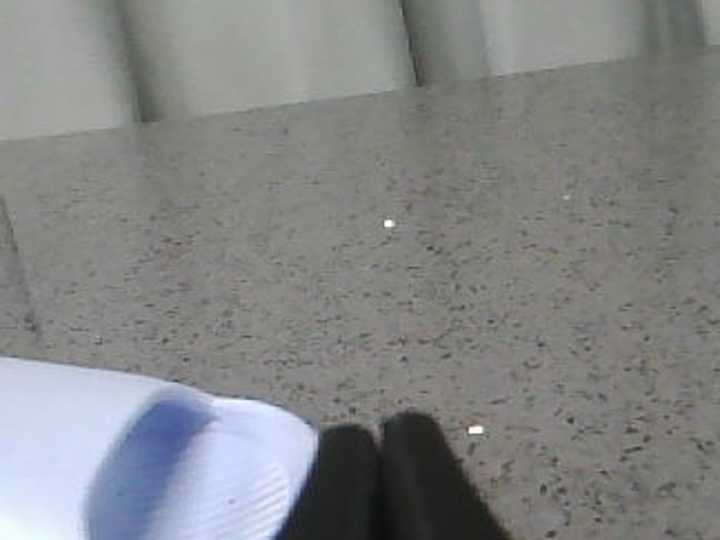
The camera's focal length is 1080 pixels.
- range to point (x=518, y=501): 0.27 meters
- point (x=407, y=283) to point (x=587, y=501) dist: 0.14 meters
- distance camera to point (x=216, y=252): 0.45 meters
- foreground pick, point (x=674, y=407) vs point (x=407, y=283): Point (x=674, y=407)
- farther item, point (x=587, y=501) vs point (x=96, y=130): Point (x=96, y=130)
